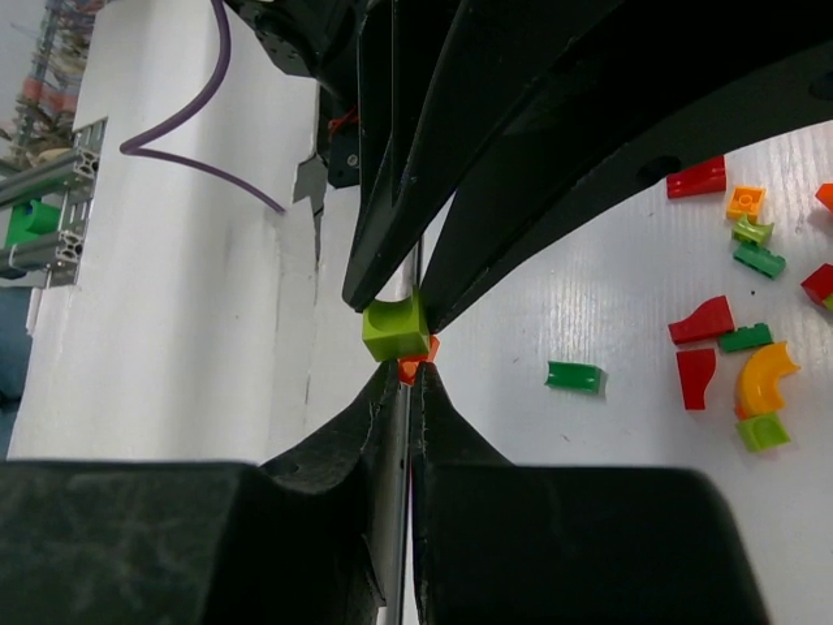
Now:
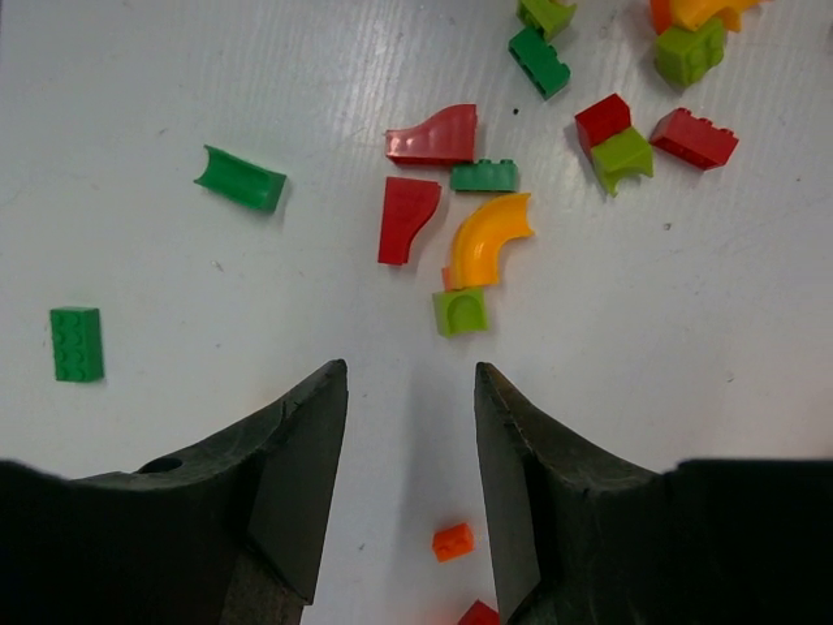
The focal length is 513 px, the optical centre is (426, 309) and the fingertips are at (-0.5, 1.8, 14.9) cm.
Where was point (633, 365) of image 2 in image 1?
out of view
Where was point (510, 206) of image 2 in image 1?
[773, 352]
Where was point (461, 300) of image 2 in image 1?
[760, 423]
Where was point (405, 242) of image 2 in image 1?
[701, 393]
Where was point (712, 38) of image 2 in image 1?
out of view
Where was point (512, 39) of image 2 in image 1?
[734, 252]
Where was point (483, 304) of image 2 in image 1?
[779, 422]
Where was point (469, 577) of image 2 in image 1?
out of view
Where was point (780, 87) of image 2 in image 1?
out of view
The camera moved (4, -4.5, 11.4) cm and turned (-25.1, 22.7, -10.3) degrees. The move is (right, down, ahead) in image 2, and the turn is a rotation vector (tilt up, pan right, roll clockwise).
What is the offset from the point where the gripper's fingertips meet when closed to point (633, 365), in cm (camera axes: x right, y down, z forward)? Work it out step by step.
In image 1: out of view, so can't triangulate
Estimated depth: about 19.9 cm
Right of the camera = (x - centre x) * depth / focal length = (633 - 426) * 19.9 / 513 = 8.0 cm
Down from the camera = (y - centre y) * depth / focal length = (365 - 309) * 19.9 / 513 = 2.2 cm
From the fingertips = (right, down, depth) - fingertips = (8.0, 2.2, 19.9) - (-0.5, 1.8, 14.9) = (8.5, 0.4, 5.0) cm
Between the fingers? no
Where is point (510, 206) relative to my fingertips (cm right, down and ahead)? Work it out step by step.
In image 1: (773, 352)
Lens distortion: small
With the camera's turn undone = (773, 352) rotated by (25.1, -22.7, 10.3) degrees = (543, 168)
Shift in y = 168 - 206 = -38 px
Pixels from centre = 168 - 309 = -141 px
Depth = (focal length * move down - pixels from centre * move ahead) / shift = (513 * (-4.5) - (-141) * 11.4) / (-38) = (-2308.5 - (-1607.4)) / (-38) = -701.1 / (-38) = 18.4 cm
Right of the camera = (x - centre x) * depth / focal length = (510 - 426) * 18.4 / 513 = 3.0 cm
Down from the camera = (y - centre y) * depth / focal length = (206 - 309) * 18.4 / 513 = -3.7 cm
From the fingertips = (right, down, depth) - fingertips = (3.0, -3.7, 18.4) - (-0.5, 1.8, 14.9) = (3.5, -5.5, 3.5) cm
Between the fingers? no
